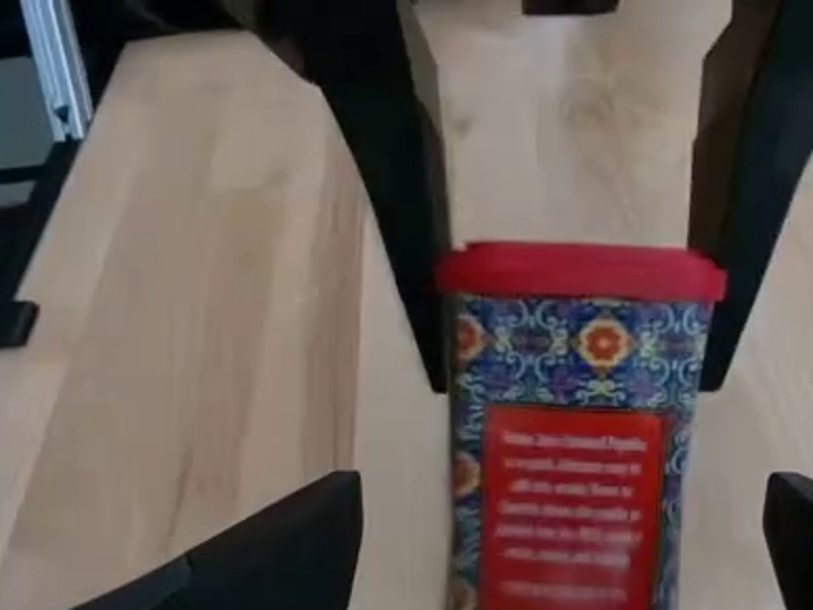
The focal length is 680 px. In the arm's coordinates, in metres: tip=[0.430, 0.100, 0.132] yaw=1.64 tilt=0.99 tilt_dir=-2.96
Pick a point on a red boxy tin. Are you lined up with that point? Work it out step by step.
Red boxy tin: pixel (583, 315)
Where the gripper would land if lowered vertically: (566, 498)
Offset right in the image ≈ 0.005 m
Offset up in the image ≈ 0.021 m
Image right, in the arm's axes = (cos(yaw), sin(yaw)) = (cos(1.64), sin(1.64)) = (-0.069, 0.998)
Image up, in the arm's axes = (-sin(yaw), cos(yaw)) = (-0.998, -0.069)
Move = offset right × image right + offset up × image up = 0.005 × (-0.069, 0.998) + 0.021 × (-0.998, -0.069) = (-0.021, 0.004) m
New position = tip + move = (0.430, 0.100) + (-0.021, 0.004) = (0.409, 0.104) m
Distance to move = √((-0.021)² + 0.004²) = 0.021 m
Lined up (within 0.02 m)? 0.021 ≥ 0.02, so no
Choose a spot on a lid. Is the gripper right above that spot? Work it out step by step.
Lid: pixel (503, 269)
Where the gripper would land if lowered vertically: (566, 498)
Offset right in the image ≈ -0.006 m
Offset up in the image ≈ 0.026 m
Image right, in the arm's axes = (cos(yaw), sin(yaw)) = (cos(1.64), sin(1.64)) = (-0.069, 0.998)
Image up, in the arm's axes = (-sin(yaw), cos(yaw)) = (-0.998, -0.069)
Move = offset right × image right + offset up × image up = -0.006 × (-0.069, 0.998) + 0.026 × (-0.998, -0.069) = (-0.026, -0.008) m
New position = tip + move = (0.430, 0.100) + (-0.026, -0.008) = (0.404, 0.092) m
Distance to move = √((-0.026)² + (-0.008)²) = 0.027 m
Lined up (within 0.02 m)? 0.027 ≥ 0.02, so no
